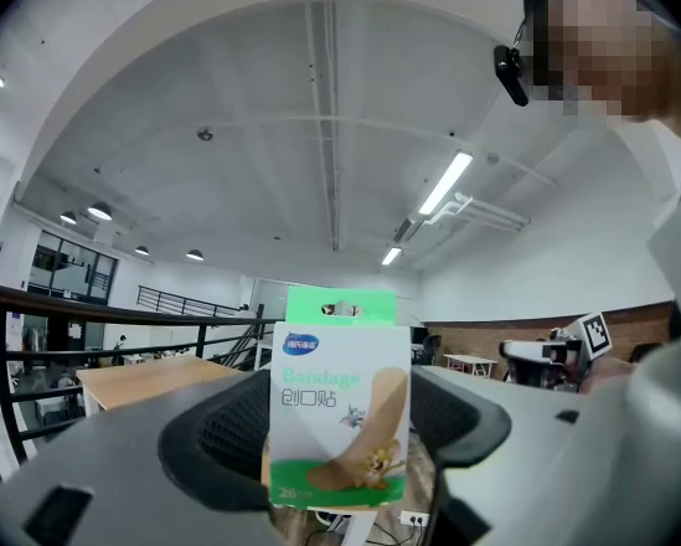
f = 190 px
Operator: Can you estimate how far the surface at [434, 241] is from the surface at [257, 330]?
a. 14.02 metres b. 8.74 metres c. 5.45 metres
Robot: c
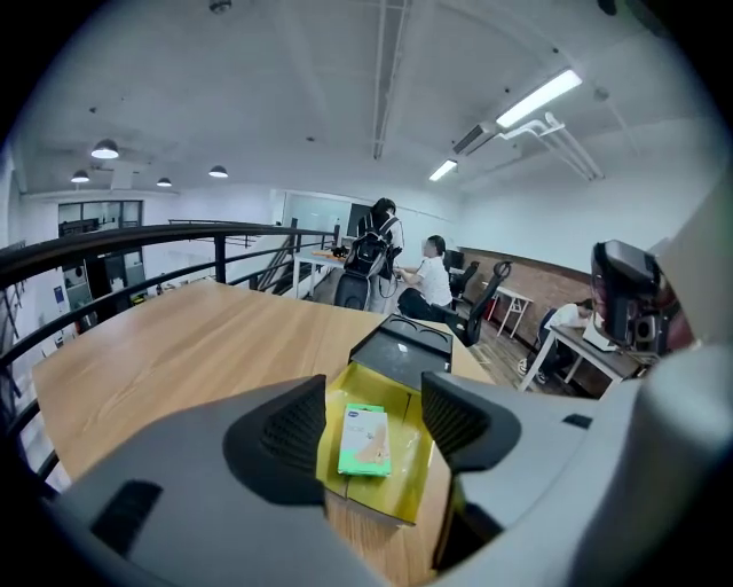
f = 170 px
Operator: Can you estimate how far the surface at [368, 273] is from the surface at [226, 390]?
a. 0.84 metres b. 0.58 metres c. 0.40 metres d. 1.21 metres
Robot: d
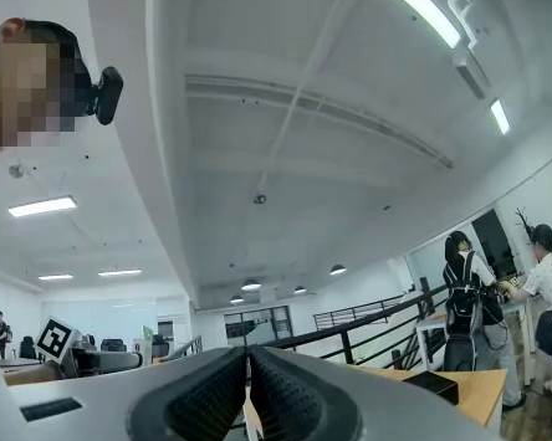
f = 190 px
Operator: Can you estimate how far the surface at [364, 199] is from the surface at [276, 334]?
a. 13.73 metres b. 6.25 metres
Robot: b
